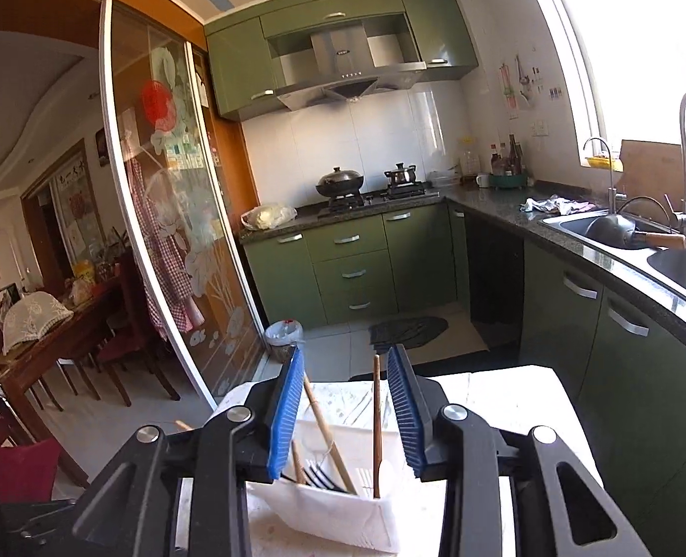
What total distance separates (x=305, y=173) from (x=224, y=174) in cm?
65.0

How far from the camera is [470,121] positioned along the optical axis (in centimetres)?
198.3

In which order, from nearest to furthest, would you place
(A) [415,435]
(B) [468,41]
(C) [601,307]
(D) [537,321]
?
(A) [415,435] < (C) [601,307] < (D) [537,321] < (B) [468,41]

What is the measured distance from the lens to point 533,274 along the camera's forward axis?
2.783 ft

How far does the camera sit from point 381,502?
0.16 meters

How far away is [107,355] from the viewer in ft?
4.86

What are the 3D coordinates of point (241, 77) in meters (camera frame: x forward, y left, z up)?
(1.614, 0.663, 1.323)

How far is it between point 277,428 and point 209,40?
237.2 centimetres

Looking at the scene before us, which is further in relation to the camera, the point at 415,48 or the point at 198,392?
the point at 415,48

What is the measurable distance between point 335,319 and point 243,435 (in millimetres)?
1974

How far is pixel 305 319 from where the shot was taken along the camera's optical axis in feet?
6.68

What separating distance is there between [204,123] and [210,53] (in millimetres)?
627

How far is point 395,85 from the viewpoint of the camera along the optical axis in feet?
5.97

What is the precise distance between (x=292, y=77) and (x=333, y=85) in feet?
1.79

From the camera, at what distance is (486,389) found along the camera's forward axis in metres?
0.41

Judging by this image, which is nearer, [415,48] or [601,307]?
[601,307]

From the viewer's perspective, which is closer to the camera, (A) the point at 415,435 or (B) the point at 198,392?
(A) the point at 415,435

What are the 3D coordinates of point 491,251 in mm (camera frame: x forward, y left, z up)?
(1181, -626, 117)

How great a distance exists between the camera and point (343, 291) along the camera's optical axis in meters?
1.95

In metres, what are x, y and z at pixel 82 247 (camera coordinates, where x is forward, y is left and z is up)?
(2.552, 2.996, 0.374)

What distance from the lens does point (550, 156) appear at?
1.27 m

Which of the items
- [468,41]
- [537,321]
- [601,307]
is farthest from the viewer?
[468,41]

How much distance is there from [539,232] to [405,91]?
5.744 feet
